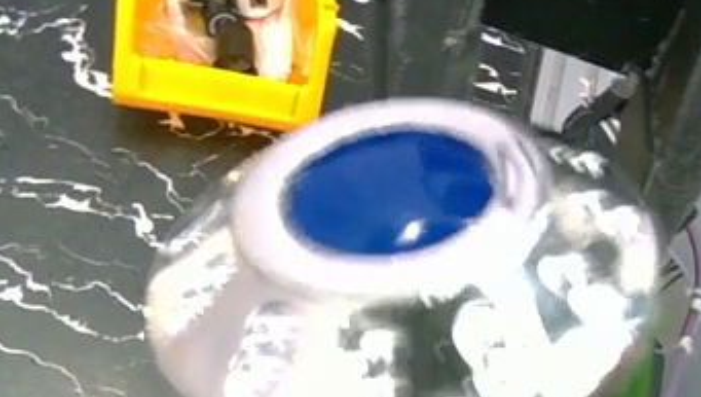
1. what is distance of the surface at 562,91 to the camera
67.4 cm
2. Find the real distance, not the image one, between the surface at 278,114 and the surface at 562,91.
23.1 cm
3. dist the surface at 124,13 to the surface at 615,235?
50.0 cm
4. Distance of the surface at 278,114 from the lens?
56.8 cm
5. Depth check: which is nearer the camera, the surface at 457,130 or the surface at 103,3?
the surface at 457,130
6. Which of the surface at 124,13 and the surface at 615,235 is at the front, depth-wise?
the surface at 615,235
7. What is the depth value of the surface at 31,68?
58.4 cm
